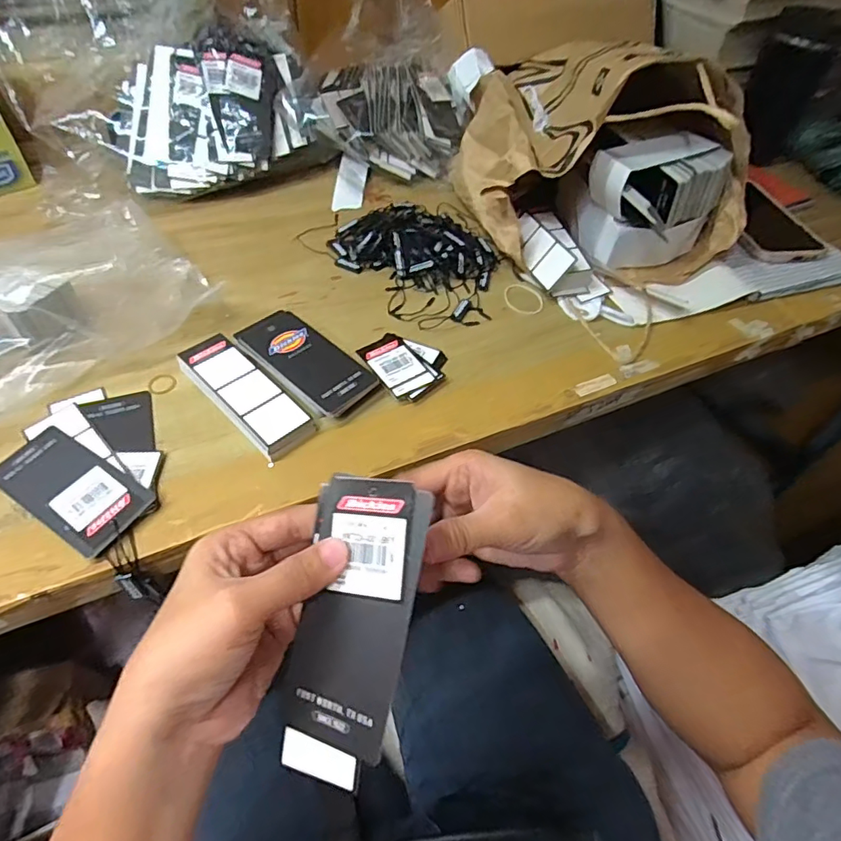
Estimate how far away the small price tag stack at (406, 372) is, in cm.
41.4
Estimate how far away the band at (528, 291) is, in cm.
48.0
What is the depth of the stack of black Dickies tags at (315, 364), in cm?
40.0
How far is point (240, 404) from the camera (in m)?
0.373
